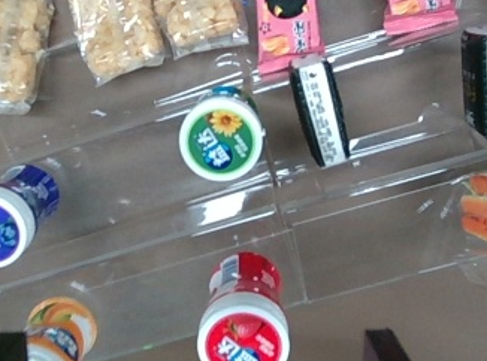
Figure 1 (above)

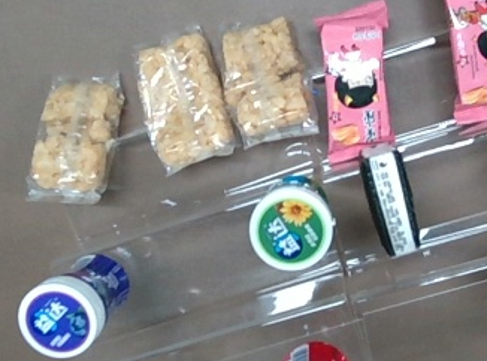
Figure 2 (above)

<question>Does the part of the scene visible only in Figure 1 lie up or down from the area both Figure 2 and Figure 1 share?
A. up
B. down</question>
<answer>B.</answer>
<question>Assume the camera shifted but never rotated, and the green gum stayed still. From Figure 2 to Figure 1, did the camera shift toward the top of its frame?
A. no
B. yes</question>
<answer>A.</answer>
